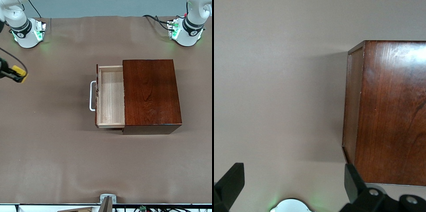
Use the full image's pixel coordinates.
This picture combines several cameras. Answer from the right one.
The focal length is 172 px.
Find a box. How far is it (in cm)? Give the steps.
Position in the image: (396, 110)
Endpoints: (393, 41), (393, 183)
Apparent size = 183 - 41 = 142 px
Real size: about 33.9 cm
Depth = focal length * real size / apparent size = 172 * 33.9 / 142 = 41.1 cm
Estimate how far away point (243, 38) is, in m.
0.59
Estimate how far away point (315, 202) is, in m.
0.70
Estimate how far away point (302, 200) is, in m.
0.70
